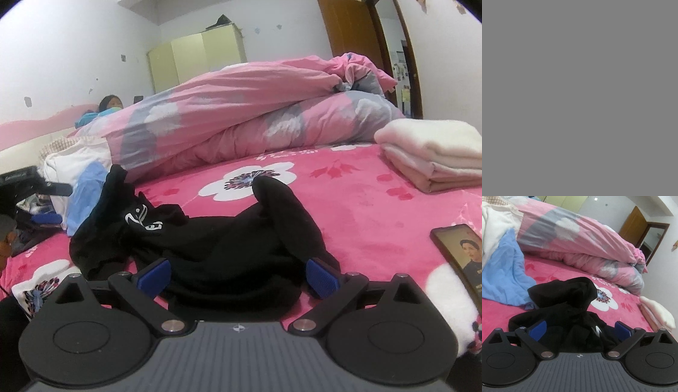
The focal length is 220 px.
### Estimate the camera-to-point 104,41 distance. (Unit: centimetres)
139.0 centimetres

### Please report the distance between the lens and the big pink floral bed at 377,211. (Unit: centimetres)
29.3 centimetres

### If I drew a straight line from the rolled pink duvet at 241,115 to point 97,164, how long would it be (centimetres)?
49.4 centimetres

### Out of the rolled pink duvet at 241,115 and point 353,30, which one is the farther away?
point 353,30

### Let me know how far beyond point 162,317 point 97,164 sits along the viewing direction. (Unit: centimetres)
53.9 centimetres

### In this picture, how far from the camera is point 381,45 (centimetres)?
174.3 centimetres

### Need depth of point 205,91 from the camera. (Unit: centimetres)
64.6 centimetres

